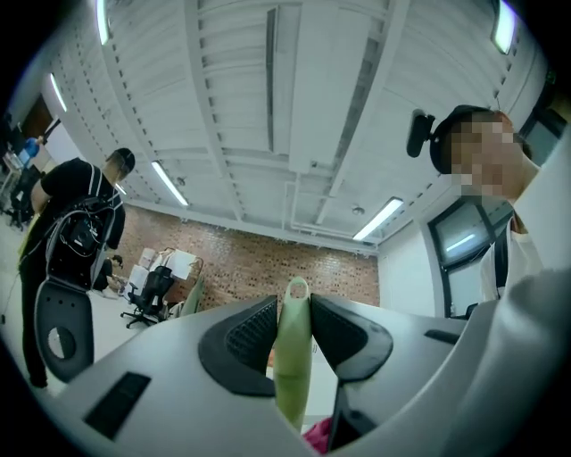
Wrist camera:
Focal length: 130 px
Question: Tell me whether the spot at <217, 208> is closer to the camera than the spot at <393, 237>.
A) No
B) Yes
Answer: A

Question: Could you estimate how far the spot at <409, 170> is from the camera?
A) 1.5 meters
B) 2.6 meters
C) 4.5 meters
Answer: A

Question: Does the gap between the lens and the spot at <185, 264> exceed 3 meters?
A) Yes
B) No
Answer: B

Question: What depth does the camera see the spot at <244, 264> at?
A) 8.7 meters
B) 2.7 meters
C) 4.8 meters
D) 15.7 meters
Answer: B

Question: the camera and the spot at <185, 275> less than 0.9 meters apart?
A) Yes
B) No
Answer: B

